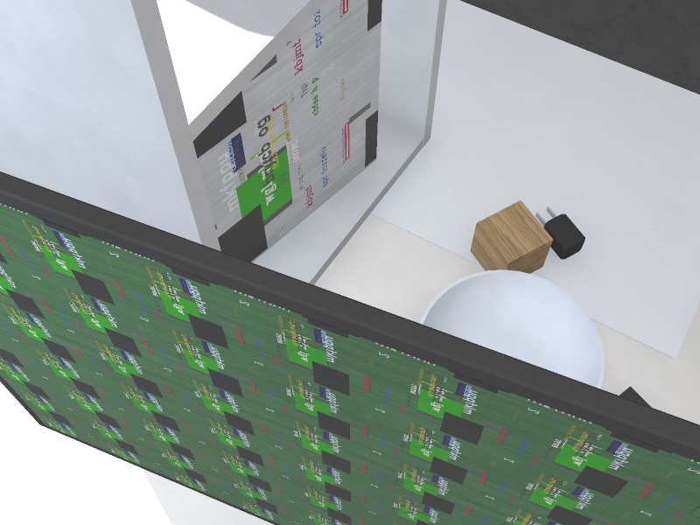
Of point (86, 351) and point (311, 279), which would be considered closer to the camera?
point (86, 351)

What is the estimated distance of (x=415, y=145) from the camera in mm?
862

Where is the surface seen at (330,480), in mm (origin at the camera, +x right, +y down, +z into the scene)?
(-10, 112, 445)

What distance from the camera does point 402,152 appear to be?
858mm

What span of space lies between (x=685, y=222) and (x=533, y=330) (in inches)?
7.77

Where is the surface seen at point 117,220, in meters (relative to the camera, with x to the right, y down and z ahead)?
(-0.079, -0.014, 0.296)

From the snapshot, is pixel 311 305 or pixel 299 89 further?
pixel 299 89

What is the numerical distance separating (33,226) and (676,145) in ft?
2.382

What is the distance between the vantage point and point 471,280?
2.494 ft

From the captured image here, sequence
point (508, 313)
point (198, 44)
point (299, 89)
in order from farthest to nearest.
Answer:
1. point (508, 313)
2. point (299, 89)
3. point (198, 44)

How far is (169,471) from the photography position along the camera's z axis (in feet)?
1.928

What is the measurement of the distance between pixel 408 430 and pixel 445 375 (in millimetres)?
64

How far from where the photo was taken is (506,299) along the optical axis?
773 millimetres

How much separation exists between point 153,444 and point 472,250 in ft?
1.256

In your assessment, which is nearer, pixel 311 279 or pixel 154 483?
pixel 154 483

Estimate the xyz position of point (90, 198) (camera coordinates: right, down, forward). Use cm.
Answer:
(-18.6, -4.6, 62.2)

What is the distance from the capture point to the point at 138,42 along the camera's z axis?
40.7 centimetres

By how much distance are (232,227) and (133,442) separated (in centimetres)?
22.7

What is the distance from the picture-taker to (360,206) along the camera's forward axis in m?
0.825

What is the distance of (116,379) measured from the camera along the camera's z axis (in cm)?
44.5

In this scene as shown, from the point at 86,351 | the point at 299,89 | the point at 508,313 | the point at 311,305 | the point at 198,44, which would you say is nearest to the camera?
the point at 311,305

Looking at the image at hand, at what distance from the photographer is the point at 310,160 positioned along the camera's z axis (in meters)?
0.753

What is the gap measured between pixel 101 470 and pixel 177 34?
1.249 feet
